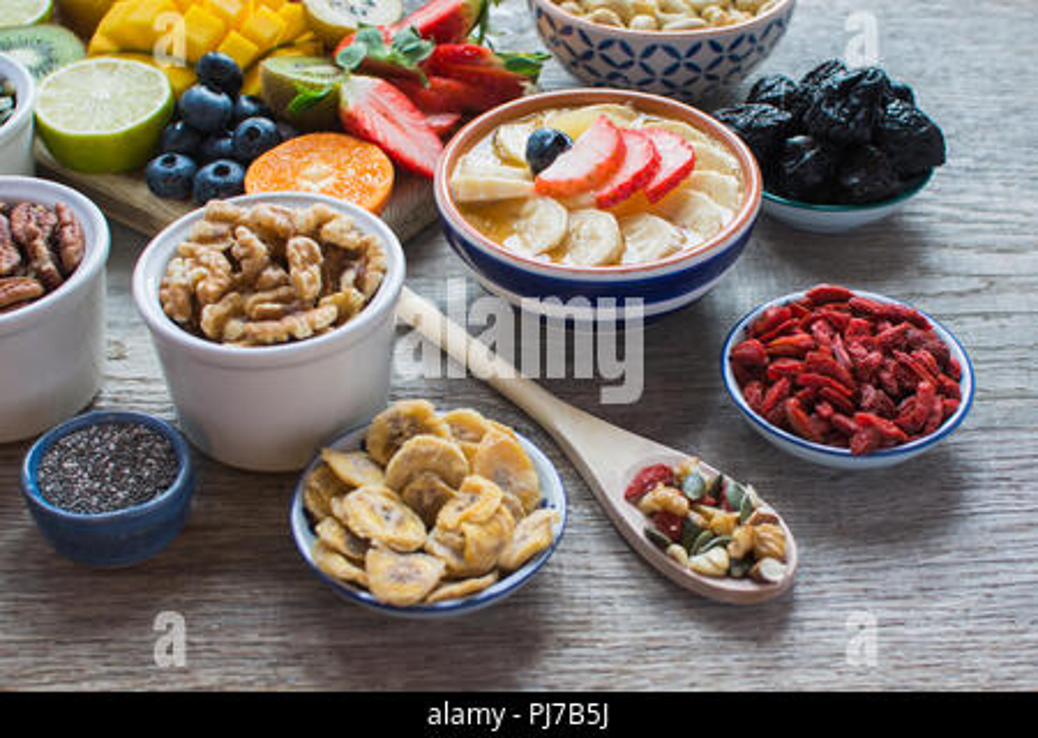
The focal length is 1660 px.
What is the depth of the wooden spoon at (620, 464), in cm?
62.5
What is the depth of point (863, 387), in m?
0.62
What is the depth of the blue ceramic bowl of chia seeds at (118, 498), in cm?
57.6
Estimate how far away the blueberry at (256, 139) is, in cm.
73.6
